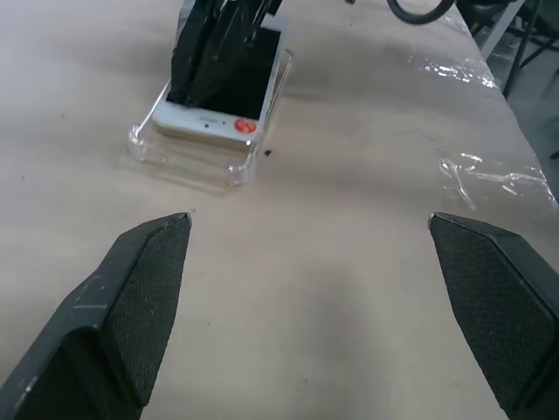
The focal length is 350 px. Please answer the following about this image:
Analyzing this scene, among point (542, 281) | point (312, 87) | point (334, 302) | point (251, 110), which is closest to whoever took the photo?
point (542, 281)

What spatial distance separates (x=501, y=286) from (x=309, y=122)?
6.10 inches

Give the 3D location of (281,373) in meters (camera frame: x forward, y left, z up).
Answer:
(0.110, -0.001, -0.052)

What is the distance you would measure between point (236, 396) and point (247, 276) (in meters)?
0.04

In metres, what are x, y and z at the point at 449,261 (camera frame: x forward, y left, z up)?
(0.091, -0.045, -0.013)

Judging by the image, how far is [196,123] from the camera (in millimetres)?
175

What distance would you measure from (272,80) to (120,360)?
0.18 meters

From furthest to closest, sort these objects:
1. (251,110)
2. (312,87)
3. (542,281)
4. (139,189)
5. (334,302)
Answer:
(312,87) > (251,110) > (139,189) > (334,302) > (542,281)

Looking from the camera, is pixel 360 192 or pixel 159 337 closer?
pixel 159 337

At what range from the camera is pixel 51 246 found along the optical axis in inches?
4.99

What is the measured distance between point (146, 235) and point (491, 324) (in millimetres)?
76

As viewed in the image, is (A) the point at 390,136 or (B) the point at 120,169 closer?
(B) the point at 120,169

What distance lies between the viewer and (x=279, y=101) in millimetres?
215

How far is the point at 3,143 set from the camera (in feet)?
0.51

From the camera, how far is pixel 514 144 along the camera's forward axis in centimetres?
22.3

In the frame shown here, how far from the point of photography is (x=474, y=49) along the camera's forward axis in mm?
323

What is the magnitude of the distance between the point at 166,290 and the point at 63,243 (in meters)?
0.07

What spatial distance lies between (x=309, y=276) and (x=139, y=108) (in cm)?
13.2

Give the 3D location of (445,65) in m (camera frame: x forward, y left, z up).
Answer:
(0.288, -0.140, 0.124)

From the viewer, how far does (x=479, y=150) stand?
8.36 inches

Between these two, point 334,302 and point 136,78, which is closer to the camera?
point 334,302

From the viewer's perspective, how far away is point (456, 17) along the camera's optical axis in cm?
37.4

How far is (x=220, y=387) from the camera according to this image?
0.10m
